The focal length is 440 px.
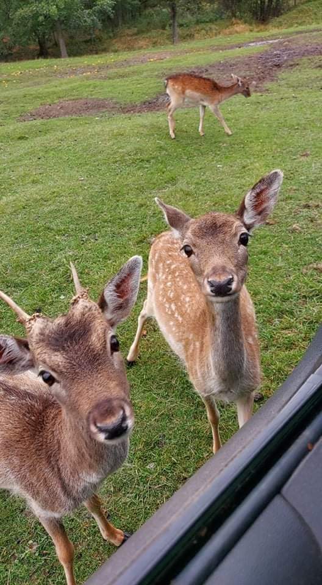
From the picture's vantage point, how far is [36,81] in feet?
60.1

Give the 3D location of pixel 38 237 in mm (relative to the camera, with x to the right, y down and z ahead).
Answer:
(-1688, -750, 6094)

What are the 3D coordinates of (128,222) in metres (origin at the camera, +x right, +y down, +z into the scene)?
(-0.45, -0.97, 6.12)

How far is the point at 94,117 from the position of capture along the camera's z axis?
11570mm

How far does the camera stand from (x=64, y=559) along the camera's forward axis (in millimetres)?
2383

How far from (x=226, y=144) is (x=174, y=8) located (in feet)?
73.2

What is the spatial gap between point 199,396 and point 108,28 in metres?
38.4

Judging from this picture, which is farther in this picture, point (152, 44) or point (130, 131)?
point (152, 44)

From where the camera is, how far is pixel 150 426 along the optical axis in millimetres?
3326

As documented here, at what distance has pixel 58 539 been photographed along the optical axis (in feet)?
7.80

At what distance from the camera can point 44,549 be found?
2703 millimetres

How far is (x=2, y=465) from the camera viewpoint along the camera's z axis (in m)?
2.46

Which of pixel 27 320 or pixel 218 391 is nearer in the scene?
pixel 27 320

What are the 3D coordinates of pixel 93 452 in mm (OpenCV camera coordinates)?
(-324, 771, 2135)

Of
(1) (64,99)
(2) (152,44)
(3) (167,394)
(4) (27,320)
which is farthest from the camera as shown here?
(2) (152,44)

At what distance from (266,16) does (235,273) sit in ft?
109

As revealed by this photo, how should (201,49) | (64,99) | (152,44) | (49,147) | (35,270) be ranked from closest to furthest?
(35,270) → (49,147) → (64,99) → (201,49) → (152,44)

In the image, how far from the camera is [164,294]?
3619 mm

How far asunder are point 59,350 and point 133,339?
2410 mm

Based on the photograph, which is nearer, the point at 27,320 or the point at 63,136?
the point at 27,320

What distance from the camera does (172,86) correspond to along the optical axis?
32.0 ft

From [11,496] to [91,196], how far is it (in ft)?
16.4

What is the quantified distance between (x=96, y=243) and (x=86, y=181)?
7.73ft
